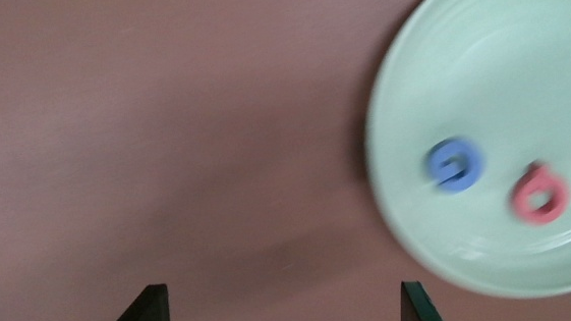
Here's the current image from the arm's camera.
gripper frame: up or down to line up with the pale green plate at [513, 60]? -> up
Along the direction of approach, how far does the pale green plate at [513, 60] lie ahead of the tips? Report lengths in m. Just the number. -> 0.071
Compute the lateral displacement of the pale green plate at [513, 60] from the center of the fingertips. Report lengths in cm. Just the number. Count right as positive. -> 12.7
